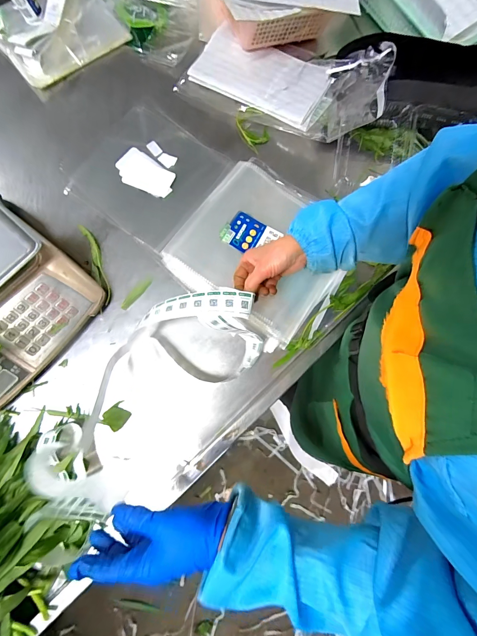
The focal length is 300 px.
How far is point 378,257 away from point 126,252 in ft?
1.503

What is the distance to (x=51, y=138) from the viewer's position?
63.9cm

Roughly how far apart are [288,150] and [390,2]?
0.507 metres

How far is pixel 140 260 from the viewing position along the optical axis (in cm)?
57.5

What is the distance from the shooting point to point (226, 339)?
1.828 feet

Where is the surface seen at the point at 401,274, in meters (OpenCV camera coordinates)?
(0.226, -0.062, 0.410)

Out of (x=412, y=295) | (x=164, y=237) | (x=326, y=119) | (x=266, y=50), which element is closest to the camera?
(x=412, y=295)

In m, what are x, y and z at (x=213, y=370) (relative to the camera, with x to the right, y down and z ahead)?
(-0.047, 0.092, 0.548)

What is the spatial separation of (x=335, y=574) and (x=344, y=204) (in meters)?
0.422

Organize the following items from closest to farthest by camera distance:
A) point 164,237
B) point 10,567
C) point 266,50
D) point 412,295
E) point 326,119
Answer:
point 412,295 → point 10,567 → point 164,237 → point 326,119 → point 266,50

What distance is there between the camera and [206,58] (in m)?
0.680

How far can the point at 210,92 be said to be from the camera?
674 millimetres

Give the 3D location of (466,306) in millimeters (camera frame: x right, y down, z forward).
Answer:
(161, -9, 212)

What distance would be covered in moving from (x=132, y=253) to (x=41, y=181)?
277 millimetres

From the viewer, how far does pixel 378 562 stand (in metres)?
0.303

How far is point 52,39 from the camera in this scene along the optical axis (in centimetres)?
66.3

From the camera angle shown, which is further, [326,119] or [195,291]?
[326,119]

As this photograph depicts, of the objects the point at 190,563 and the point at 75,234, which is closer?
the point at 190,563

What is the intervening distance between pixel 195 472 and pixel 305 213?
436 millimetres

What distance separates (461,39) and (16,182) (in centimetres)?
107.5

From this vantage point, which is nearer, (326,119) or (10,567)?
(10,567)

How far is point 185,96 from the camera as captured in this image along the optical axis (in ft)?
2.224

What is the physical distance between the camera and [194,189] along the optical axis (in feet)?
2.049
